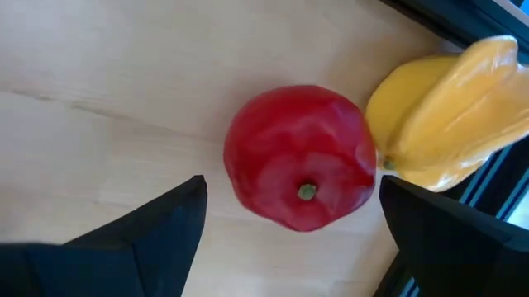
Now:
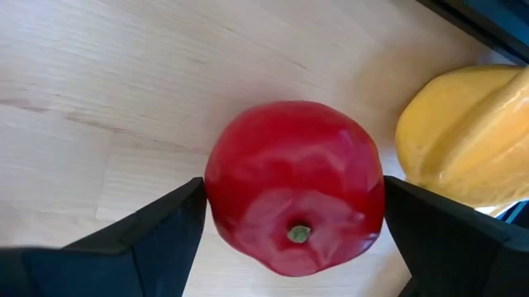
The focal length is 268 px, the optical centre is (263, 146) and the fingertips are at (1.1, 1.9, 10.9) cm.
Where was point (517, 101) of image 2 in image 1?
[458, 77]
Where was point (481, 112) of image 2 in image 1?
[432, 89]
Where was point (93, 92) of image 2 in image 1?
[97, 83]
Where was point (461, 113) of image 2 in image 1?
[419, 92]
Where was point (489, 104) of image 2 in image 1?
[438, 81]
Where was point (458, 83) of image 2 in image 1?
[419, 68]
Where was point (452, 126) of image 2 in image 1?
[411, 103]
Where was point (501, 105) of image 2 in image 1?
[446, 81]
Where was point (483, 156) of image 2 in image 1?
[434, 126]
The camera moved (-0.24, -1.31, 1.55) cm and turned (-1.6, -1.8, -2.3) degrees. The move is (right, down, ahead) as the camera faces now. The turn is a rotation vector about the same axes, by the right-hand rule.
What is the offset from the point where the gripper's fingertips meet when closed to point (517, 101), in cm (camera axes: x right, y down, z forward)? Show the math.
In image 1: (458, 77)
Lens distortion: small
With the camera's turn undone = (458, 77) rotated by (1.6, 1.8, 2.3) degrees = (476, 76)
Shift in x = 476 - 517 = -41 px
Pixels from centre = 476 - 263 = 213 px
Depth = (focal length · move right - pixels from centre · move ahead) / shift = (268 · (-0.24) - 213 · 1.55) / (-41) = (-64.32 - 330.15) / (-41) = -394.47 / (-41) = 9.6 cm
Right of the camera = (x - centre x) · depth / focal length = (517 - 263) · 9.6 / 268 = 9.1 cm
Down from the camera = (y - centre y) · depth / focal length = (101 - 146) · 9.6 / 268 = -1.6 cm
Offset = (right, down, depth) - fingertips = (9.1, -1.6, 9.6) - (1.1, 1.9, 10.9) = (8.0, -3.5, -1.3) cm
Is that point where the fingertips would close? no
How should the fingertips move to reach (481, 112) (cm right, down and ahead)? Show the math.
In image 1: (432, 89)
Lens distortion: small
With the camera's turn undone = (432, 89) rotated by (1.6, 1.8, 2.3) degrees = (447, 87)
Shift in x = 447 - 481 = -34 px
Pixels from centre = 447 - 263 = 184 px
Depth = (focal length · move right - pixels from centre · move ahead) / shift = (268 · (-0.24) - 184 · 1.55) / (-34) = (-64.32 - 285.2) / (-34) = -349.52 / (-34) = 10.3 cm
Right of the camera = (x - centre x) · depth / focal length = (481 - 263) · 10.3 / 268 = 8.4 cm
Down from the camera = (y - centre y) · depth / focal length = (112 - 146) · 10.3 / 268 = -1.3 cm
Offset = (right, down, depth) - fingertips = (8.4, -1.3, 10.3) - (1.1, 1.9, 10.9) = (7.3, -3.2, -0.6) cm
Is that point where the fingertips would close? no
